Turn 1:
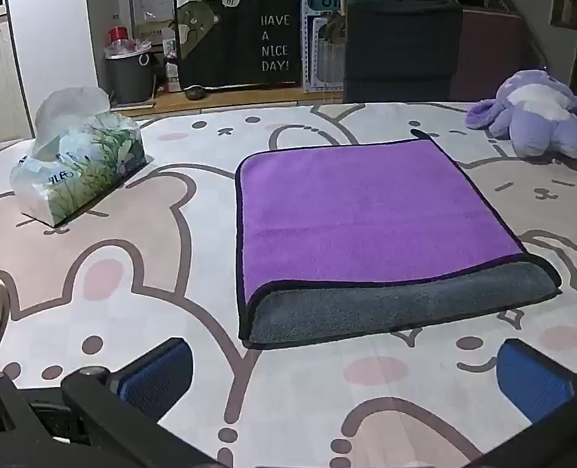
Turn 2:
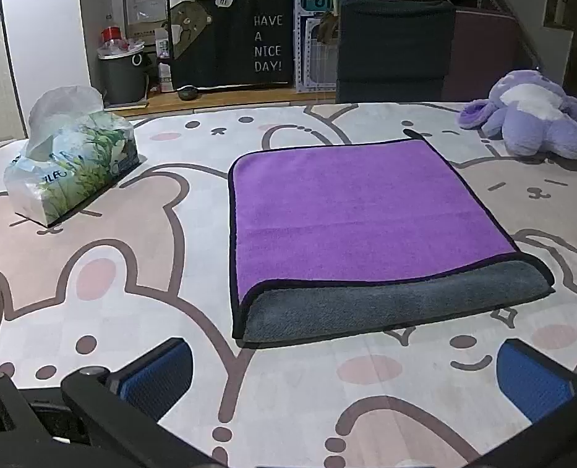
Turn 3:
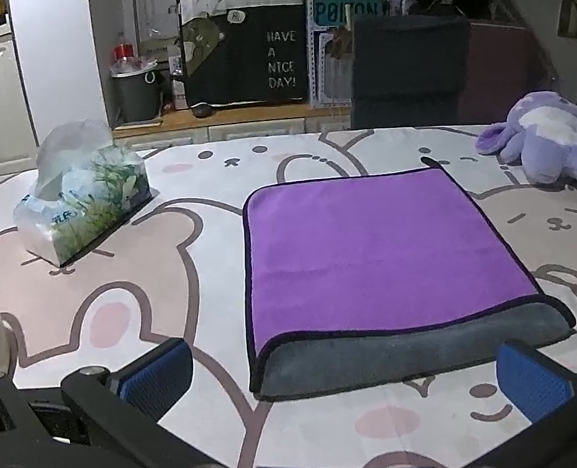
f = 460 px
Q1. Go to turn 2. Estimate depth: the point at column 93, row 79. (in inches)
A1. 82.5

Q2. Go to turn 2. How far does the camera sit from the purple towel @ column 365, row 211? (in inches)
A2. 20.2

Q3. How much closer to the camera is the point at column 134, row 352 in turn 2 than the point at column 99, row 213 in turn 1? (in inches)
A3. 6.8

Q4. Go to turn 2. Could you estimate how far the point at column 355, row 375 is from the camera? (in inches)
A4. 13.6

